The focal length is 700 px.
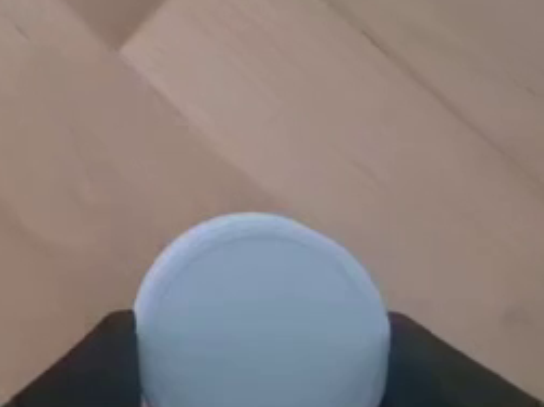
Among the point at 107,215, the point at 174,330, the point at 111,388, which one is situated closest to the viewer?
the point at 111,388

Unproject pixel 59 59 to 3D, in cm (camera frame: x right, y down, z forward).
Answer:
(-5.3, -3.6, 17.0)

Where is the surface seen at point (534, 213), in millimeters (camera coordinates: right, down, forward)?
(62, 3, 178)

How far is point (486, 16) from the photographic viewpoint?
18.0 centimetres

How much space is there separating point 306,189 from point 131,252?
4.5 cm

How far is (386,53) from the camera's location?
0.582ft

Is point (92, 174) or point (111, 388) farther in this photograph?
point (92, 174)

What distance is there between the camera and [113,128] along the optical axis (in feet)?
0.557

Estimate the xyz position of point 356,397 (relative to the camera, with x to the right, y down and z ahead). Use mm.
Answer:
(12, 27, 99)

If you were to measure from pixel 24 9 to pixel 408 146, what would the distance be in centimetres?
10.0

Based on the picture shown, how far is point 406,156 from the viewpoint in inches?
6.93

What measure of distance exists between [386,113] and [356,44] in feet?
0.061

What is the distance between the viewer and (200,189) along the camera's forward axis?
0.171m

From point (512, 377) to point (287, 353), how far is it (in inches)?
3.75

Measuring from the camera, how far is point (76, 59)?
0.170 metres

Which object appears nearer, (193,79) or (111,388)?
(111,388)

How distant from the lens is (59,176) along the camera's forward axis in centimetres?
16.8

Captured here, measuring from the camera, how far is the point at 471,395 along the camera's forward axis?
0.077 meters

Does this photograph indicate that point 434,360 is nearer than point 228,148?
Yes

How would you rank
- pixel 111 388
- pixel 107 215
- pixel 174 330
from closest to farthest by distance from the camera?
pixel 111 388 < pixel 174 330 < pixel 107 215

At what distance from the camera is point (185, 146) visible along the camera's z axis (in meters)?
0.171

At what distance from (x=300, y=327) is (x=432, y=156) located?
89mm
